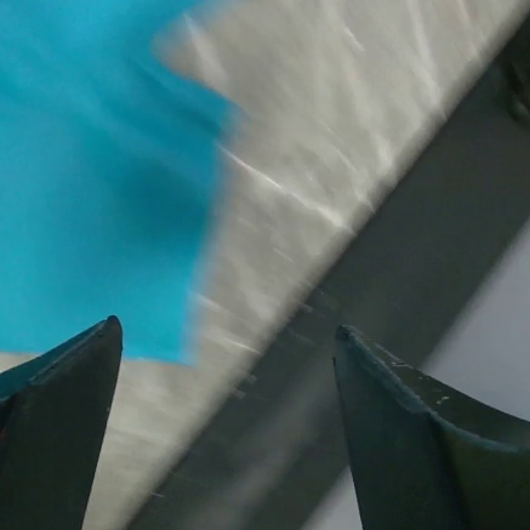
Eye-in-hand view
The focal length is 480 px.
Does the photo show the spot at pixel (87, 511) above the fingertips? No.
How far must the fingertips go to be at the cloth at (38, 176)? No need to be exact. Looks like 5 in.
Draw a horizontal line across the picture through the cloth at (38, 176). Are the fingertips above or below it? The fingertips appear below the cloth at (38, 176) in the picture.
